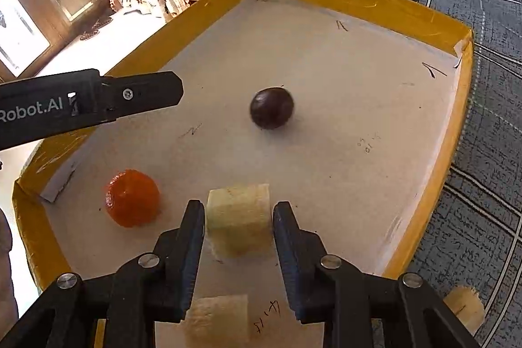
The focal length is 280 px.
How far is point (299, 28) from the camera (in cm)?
23.8
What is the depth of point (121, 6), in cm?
222.8
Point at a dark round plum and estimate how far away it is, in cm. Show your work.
Location: (271, 105)
Opposite edges: (250, 112), (293, 104)
Size in pixels = √((293 − 250)² + (112 − 104)²) = 44 px
Actual size ≈ 2.8 cm
Distance from the camera = focal length × actual size ÷ size in pixels = 280 × 2.8 ÷ 44 = 17.8 cm
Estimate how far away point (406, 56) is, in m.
0.192
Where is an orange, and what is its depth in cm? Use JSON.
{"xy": [132, 192], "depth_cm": 15.1}
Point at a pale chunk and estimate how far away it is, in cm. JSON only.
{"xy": [217, 322], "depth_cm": 10.2}
